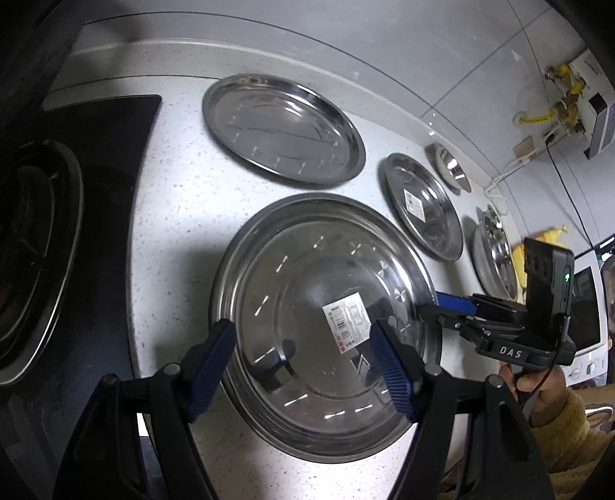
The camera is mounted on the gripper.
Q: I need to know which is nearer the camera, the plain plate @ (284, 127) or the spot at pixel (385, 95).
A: The plain plate @ (284, 127).
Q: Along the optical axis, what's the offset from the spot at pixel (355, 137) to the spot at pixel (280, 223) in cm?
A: -10.4 cm.
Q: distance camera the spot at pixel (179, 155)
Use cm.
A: 17.1 cm.
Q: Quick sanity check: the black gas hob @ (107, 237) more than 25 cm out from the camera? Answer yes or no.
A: No.
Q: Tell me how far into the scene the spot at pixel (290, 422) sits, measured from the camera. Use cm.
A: 12.3 cm.
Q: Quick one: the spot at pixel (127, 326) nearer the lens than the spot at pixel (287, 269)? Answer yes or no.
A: Yes.
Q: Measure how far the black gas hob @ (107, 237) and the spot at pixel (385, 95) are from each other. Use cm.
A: 42.5 cm.
